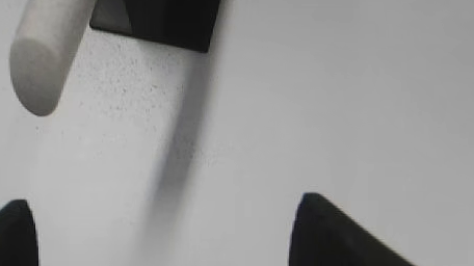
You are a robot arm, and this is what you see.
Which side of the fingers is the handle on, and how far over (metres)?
left by 0.03m
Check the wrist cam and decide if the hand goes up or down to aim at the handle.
up
